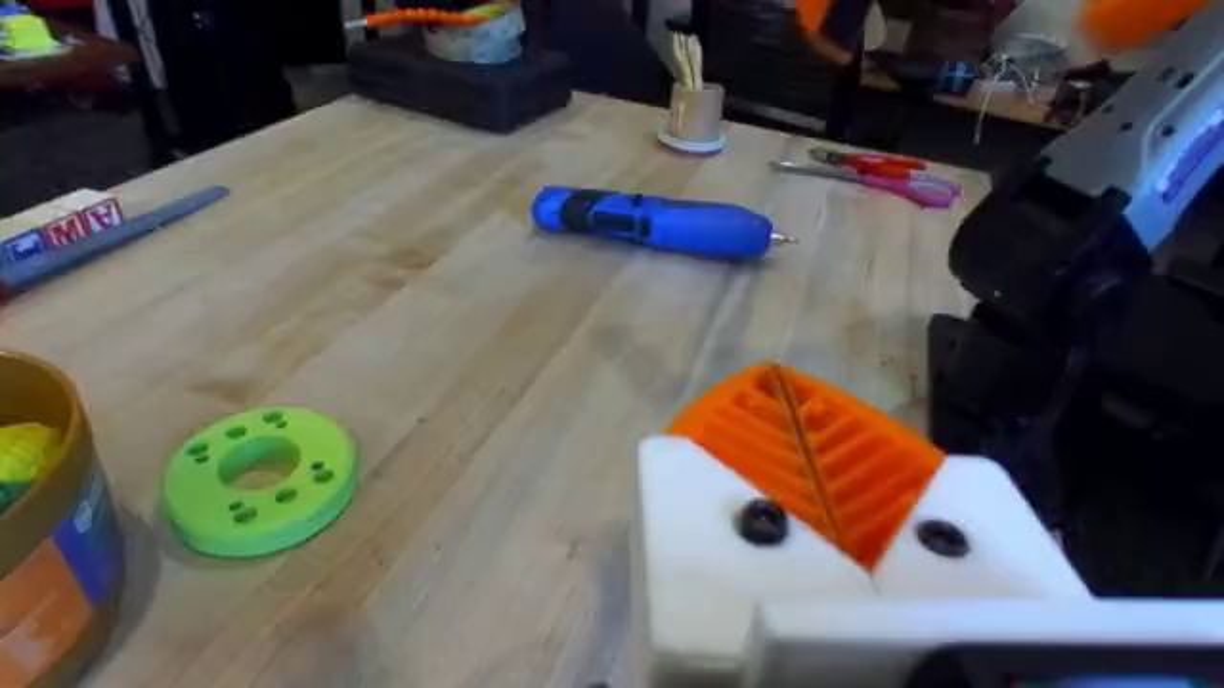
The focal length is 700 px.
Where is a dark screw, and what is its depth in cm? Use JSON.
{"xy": [762, 516], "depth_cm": 11.3}
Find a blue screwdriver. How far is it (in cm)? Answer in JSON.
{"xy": [712, 230], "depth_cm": 57.5}
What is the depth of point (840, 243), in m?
0.650
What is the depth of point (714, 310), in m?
0.537
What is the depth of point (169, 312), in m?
0.477
